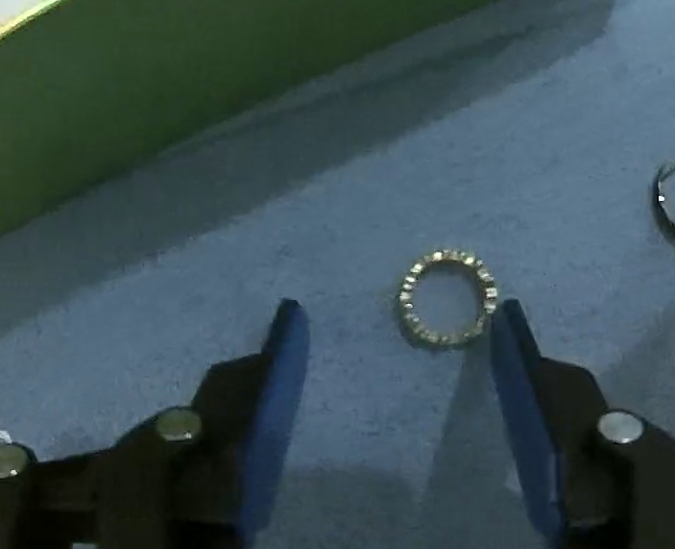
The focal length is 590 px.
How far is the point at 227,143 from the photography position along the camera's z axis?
0.136 meters

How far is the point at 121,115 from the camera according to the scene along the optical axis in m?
0.106

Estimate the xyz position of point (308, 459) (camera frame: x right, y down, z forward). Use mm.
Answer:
(-7, 44, 136)

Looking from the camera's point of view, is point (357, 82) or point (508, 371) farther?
point (357, 82)

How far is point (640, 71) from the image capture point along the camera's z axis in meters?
0.135

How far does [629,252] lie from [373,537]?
0.309ft

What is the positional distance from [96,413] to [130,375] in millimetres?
14

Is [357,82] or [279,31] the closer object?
[279,31]

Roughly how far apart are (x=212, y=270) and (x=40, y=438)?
66 mm

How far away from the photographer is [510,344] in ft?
0.361

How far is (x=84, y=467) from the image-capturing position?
0.081 meters

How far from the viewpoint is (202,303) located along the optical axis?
5.36 inches

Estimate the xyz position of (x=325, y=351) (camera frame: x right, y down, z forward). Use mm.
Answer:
(-3, 18, 136)

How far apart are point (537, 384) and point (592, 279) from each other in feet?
0.180

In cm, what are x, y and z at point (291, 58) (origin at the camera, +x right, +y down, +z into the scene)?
(-1.0, -4.5, 11.8)

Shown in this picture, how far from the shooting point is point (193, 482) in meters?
0.076

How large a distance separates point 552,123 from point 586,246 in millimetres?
32

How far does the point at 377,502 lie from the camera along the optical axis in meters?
0.135

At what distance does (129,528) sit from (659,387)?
0.415ft

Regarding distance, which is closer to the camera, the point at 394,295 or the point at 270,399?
the point at 270,399

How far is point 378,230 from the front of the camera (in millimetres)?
136
